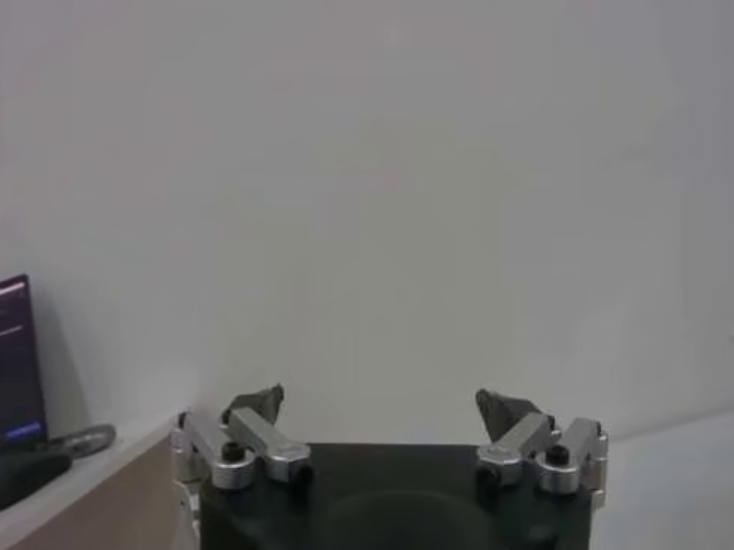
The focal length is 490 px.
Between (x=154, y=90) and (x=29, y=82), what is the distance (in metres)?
0.21

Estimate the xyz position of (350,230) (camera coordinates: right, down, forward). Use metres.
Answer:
(-0.022, -0.059, 0.664)

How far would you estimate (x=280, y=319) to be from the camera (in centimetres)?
68.9

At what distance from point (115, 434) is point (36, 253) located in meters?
0.34

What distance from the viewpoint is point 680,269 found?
601mm

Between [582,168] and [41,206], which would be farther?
[41,206]

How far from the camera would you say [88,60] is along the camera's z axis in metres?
0.71

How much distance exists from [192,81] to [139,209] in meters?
0.20

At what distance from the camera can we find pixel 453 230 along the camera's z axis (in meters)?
0.64

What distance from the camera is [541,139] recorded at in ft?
2.02

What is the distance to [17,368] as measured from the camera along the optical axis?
708 millimetres

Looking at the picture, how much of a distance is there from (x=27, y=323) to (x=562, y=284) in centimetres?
75.8

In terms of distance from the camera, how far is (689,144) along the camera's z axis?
58.9 cm

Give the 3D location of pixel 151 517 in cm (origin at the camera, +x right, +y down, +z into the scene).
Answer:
(-32.6, 36.7, 73.3)

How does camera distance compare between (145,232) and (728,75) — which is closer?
(728,75)

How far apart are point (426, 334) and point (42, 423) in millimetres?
555

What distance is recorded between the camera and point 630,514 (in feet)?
1.56

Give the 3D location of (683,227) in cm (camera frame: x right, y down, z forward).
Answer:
(38.5, -5.7, 59.7)

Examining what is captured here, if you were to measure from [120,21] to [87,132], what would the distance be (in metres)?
0.17

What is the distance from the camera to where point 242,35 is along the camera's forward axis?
0.67m
